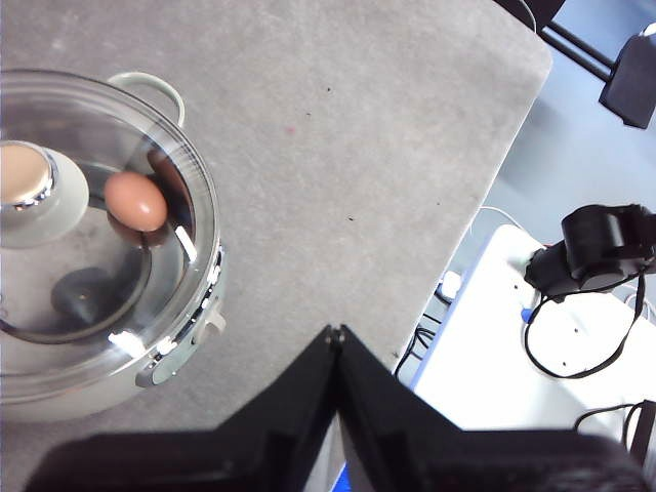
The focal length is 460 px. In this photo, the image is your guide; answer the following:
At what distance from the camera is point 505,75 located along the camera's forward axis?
0.727 m

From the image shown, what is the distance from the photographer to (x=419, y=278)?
54.4 cm

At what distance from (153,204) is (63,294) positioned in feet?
0.363

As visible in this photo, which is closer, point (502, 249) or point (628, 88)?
point (502, 249)

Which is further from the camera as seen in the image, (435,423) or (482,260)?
(482,260)

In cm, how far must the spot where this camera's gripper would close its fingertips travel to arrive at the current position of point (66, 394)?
23.6

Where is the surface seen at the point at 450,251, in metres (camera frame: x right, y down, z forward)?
(0.141, 0.006, 0.571)

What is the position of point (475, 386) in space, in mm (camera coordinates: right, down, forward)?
(152, 154, 511)

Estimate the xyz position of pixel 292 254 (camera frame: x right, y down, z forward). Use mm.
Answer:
(-47, 9, 510)

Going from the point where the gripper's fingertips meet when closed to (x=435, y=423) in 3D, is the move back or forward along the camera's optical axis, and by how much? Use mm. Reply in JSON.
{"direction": "back", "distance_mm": 53}

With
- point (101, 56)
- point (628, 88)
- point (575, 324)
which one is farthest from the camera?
point (628, 88)

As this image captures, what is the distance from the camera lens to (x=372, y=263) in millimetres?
534

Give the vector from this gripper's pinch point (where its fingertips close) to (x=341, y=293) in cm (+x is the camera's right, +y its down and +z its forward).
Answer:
(0.7, 2.5, 37.7)

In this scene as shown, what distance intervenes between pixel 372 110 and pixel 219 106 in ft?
0.653

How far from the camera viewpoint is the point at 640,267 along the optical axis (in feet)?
1.549

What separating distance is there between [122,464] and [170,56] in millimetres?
590

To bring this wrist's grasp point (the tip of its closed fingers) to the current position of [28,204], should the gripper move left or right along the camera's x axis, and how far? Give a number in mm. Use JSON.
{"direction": "left", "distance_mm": 173}

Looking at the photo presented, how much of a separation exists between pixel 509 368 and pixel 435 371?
3.71 inches

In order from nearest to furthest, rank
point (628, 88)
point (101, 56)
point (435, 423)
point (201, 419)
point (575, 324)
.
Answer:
point (435, 423) < point (201, 419) < point (101, 56) < point (575, 324) < point (628, 88)

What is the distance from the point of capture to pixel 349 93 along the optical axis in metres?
0.620

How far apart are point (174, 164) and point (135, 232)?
10.0 cm

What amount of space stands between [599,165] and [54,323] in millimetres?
2036

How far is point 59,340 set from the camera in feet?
1.245

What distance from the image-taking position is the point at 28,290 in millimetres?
398

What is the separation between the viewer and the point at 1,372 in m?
0.315

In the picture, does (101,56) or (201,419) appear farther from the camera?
(101,56)

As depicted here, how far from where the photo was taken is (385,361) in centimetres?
49.5
